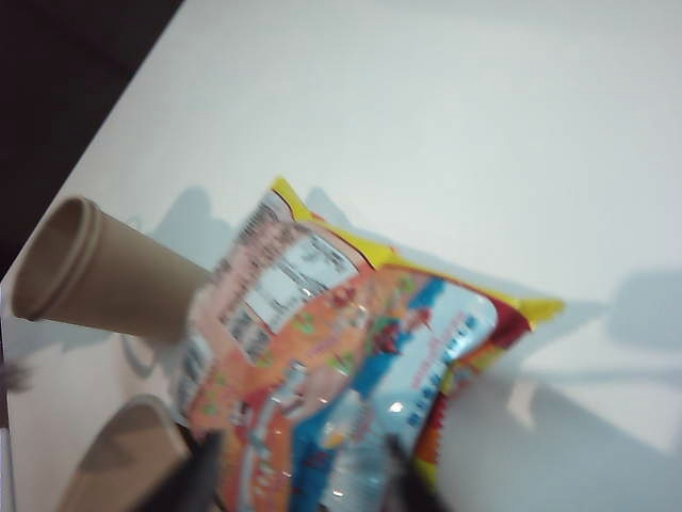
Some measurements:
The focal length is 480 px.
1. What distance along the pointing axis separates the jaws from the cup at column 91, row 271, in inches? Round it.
6 in
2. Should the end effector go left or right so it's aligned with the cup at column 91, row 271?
left
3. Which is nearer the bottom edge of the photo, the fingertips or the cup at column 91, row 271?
the fingertips
